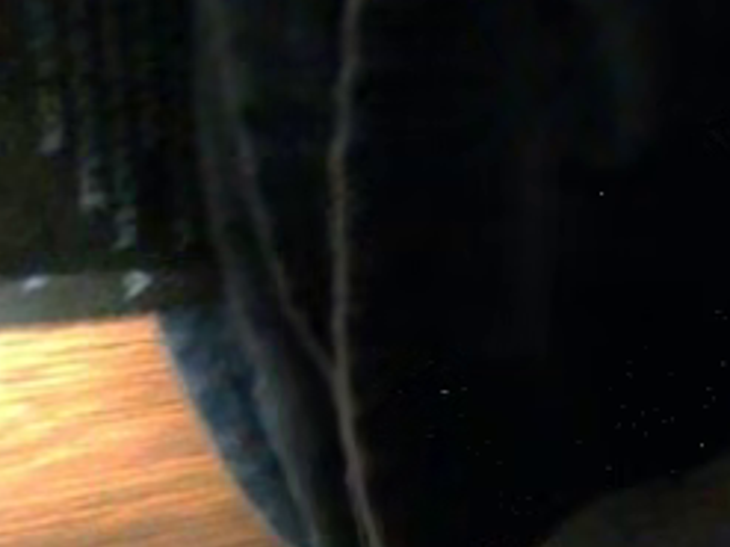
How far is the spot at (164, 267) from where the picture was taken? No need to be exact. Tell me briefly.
About 84 mm from the camera.
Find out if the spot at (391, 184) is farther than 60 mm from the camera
Yep
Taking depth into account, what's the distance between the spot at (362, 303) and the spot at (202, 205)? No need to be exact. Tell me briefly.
~17 mm
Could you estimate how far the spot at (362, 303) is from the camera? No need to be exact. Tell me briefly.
Around 90 mm.
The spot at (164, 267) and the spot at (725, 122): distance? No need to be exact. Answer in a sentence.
I get 56 mm.
